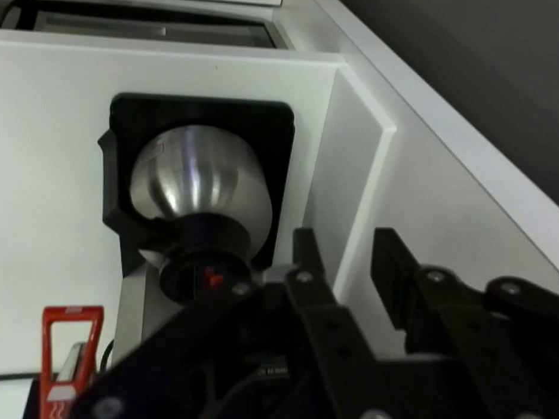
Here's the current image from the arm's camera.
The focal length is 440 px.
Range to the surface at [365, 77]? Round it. I'd say 46 cm.
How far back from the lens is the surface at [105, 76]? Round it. Around 47 cm.
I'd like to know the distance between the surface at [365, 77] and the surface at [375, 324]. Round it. Estimated: 26 cm.
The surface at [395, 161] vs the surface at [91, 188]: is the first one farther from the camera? No
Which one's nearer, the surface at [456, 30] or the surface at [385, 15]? The surface at [456, 30] is closer.
